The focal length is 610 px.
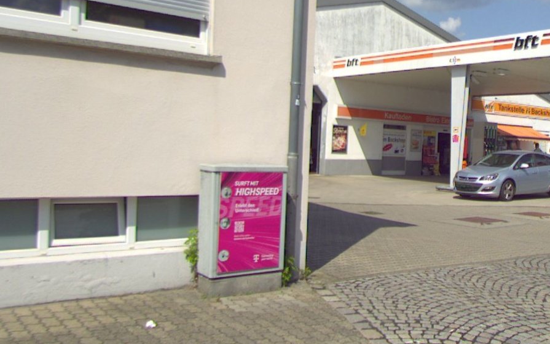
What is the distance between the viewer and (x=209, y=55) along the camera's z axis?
5740mm

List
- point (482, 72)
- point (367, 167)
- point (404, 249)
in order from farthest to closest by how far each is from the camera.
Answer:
1. point (367, 167)
2. point (482, 72)
3. point (404, 249)

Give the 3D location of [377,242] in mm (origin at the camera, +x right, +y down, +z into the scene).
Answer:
(1519, 1013, 8927)

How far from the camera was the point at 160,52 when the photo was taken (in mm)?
5535

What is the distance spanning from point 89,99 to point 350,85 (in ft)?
73.9

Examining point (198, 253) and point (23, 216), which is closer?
point (23, 216)

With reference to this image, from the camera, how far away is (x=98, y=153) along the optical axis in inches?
213

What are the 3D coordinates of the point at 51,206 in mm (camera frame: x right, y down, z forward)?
(-1805, 275, 5476)

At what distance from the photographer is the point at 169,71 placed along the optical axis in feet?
18.6

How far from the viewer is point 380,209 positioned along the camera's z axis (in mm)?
14604

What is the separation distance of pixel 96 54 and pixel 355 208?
993 cm

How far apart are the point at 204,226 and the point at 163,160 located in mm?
678

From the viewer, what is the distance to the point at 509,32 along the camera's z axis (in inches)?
719

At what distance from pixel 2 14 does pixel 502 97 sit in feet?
102

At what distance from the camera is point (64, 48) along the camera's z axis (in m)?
5.24

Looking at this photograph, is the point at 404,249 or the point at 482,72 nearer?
the point at 404,249

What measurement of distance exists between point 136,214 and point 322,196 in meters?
12.3

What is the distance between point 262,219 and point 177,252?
0.80m

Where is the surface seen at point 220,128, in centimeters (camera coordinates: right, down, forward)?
(-48, -40, 595)

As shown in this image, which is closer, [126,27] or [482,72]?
[126,27]

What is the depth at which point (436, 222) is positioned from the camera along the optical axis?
12.1 meters

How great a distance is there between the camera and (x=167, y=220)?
5.92 metres

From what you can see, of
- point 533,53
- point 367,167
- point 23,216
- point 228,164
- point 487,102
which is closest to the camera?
point 23,216
